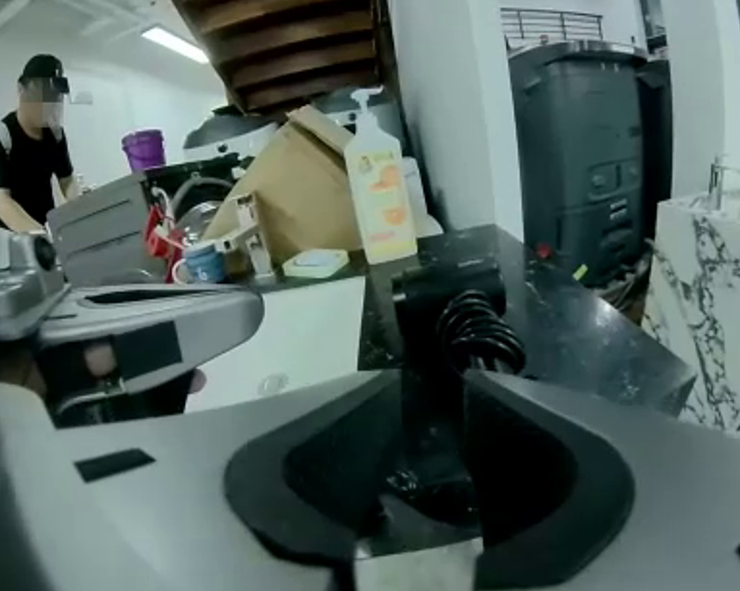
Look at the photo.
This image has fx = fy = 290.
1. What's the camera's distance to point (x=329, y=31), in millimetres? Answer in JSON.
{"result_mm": 1513}
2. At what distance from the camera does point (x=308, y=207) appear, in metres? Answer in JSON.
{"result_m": 0.579}
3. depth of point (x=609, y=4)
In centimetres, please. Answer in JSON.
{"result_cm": 241.1}
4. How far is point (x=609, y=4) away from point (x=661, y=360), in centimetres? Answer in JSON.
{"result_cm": 687.3}
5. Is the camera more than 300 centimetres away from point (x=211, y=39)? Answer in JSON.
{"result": false}
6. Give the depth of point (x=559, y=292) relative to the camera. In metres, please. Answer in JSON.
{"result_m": 0.320}
